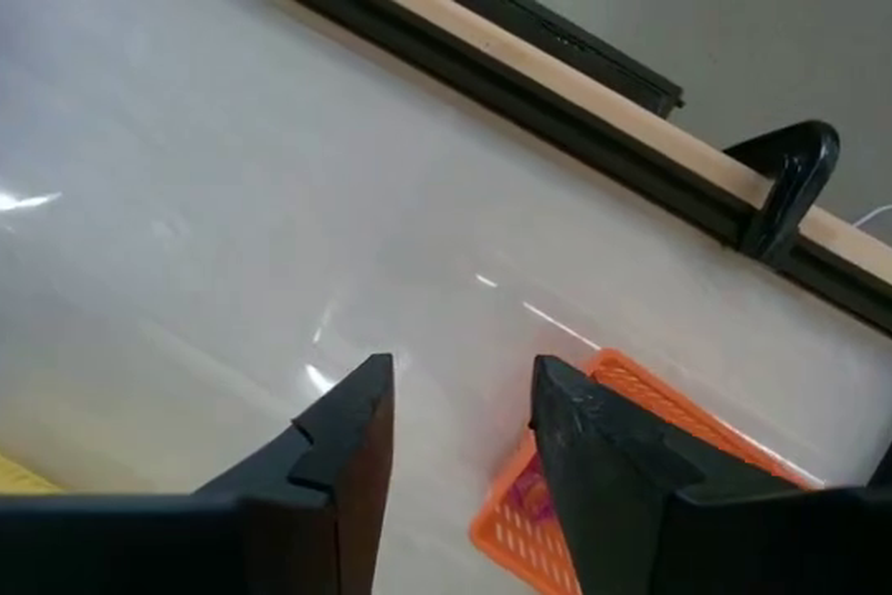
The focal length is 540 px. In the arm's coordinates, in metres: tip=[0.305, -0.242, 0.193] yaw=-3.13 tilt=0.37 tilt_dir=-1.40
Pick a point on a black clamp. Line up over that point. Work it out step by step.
Black clamp: pixel (785, 174)
Where the gripper would land: (465, 330)
Error right in the picture ≈ 0.166 m
Error up in the picture ≈ 0.083 m
Picture right, in the arm's axes = (cos(yaw), sin(yaw)) = (cos(-3.13), sin(-3.13)) = (-1.000, -0.012)
Picture up, in the arm's axes = (-sin(yaw), cos(yaw)) = (0.012, -1.000)
Move = error right × picture right + error up × picture up = 0.166 × (-1.000, -0.012) + 0.083 × (0.012, -1.000) = (-0.165, -0.085) m
Goal = tip + move = (0.305, -0.242) + (-0.165, -0.085) = (0.140, -0.327) m
Length of the move = √((-0.165)² + (-0.085)²) = 0.186 m
Lined up before moving (within 0.02 m)? 0.186 ≥ 0.02, so no
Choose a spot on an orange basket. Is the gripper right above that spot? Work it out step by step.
Orange basket: pixel (645, 390)
Where the gripper would land: (465, 330)
Error right in the picture ≈ 0.087 m
Error up in the picture ≈ -0.026 m
Picture right, in the arm's axes = (cos(yaw), sin(yaw)) = (cos(-3.13), sin(-3.13)) = (-1.000, -0.012)
Picture up, in the arm's axes = (-sin(yaw), cos(yaw)) = (0.012, -1.000)
Move = error right × picture right + error up × picture up = 0.087 × (-1.000, -0.012) + (-0.026) × (0.012, -1.000) = (-0.087, 0.025) m
Goal = tip + move = (0.305, -0.242) + (-0.087, 0.025) = (0.218, -0.217) m
Length of the move = √((-0.087)² + 0.025²) = 0.091 m
Lined up (within 0.02 m)? 0.091 ≥ 0.02, so no
